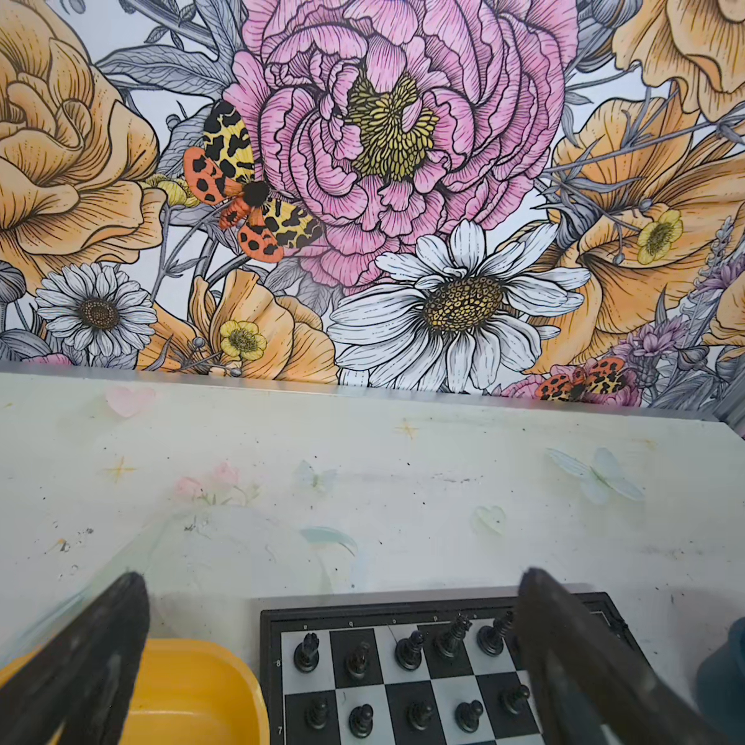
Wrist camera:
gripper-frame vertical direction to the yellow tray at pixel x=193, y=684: down
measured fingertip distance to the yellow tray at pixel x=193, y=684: 23.7 centimeters
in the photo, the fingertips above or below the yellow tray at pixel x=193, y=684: above
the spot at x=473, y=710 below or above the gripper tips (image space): below
